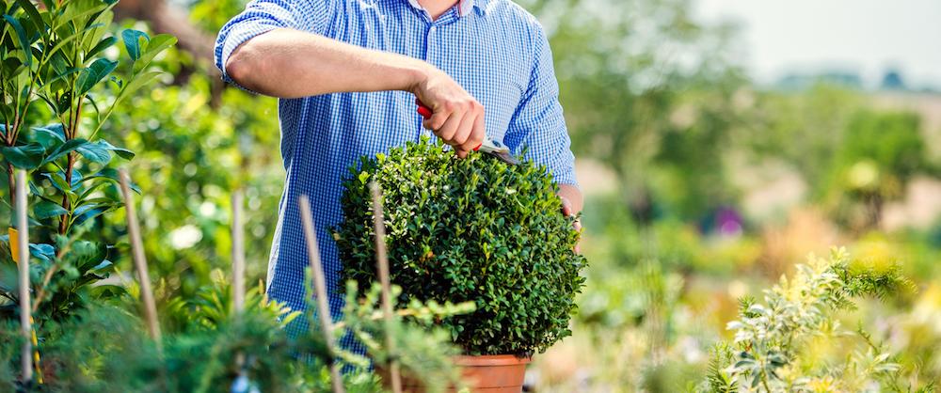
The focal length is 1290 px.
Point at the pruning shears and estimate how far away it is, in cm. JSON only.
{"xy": [480, 148], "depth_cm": 232.2}
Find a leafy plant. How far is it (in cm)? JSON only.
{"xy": [469, 243], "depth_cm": 227.9}
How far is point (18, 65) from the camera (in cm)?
223.6
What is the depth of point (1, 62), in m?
2.25
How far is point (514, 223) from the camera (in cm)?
230.7
